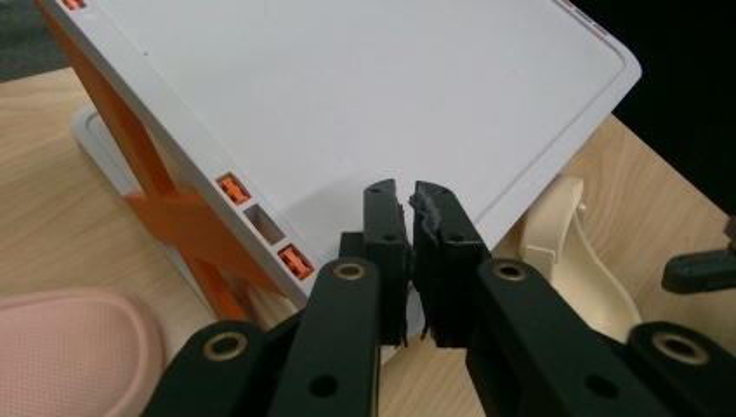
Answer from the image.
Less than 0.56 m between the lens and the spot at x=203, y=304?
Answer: yes
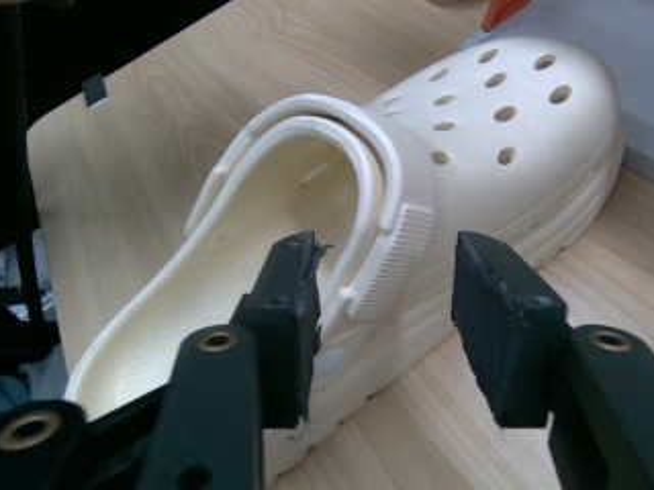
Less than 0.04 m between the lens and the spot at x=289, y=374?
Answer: no
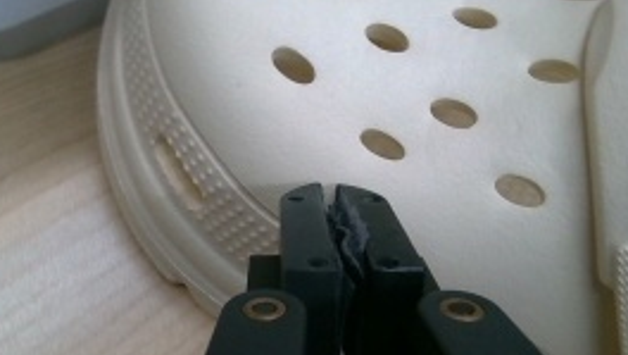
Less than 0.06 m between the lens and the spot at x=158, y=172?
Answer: no
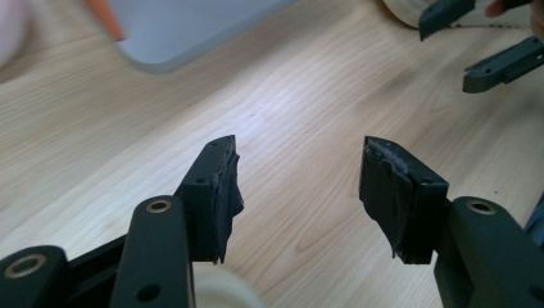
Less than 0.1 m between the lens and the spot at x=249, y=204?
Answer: no
